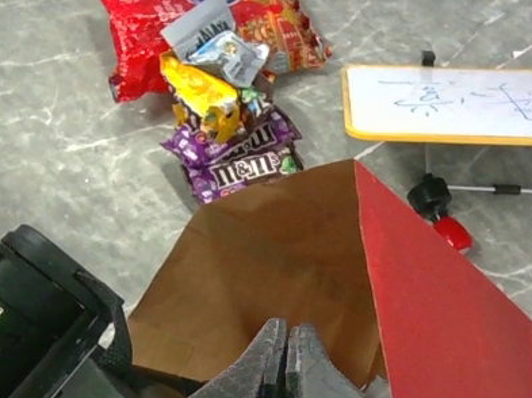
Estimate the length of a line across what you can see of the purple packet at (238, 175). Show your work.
True span ~ 11.2 cm
Edge pixels: (191, 185), (300, 164)
Span in the image = sqrt((300 - 191)**2 + (185 - 164)**2) = 111 px
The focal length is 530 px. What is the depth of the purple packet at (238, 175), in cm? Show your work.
Depth = focal length * true span / span in the image = 530 * 11.2 / 111 = 53.5 cm
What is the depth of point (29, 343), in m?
0.209
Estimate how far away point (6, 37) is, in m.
0.635
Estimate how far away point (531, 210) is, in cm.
55.2
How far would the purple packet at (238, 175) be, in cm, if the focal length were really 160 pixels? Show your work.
Depth = focal length * true span / span in the image = 160 * 11.2 / 111 = 16.1 cm
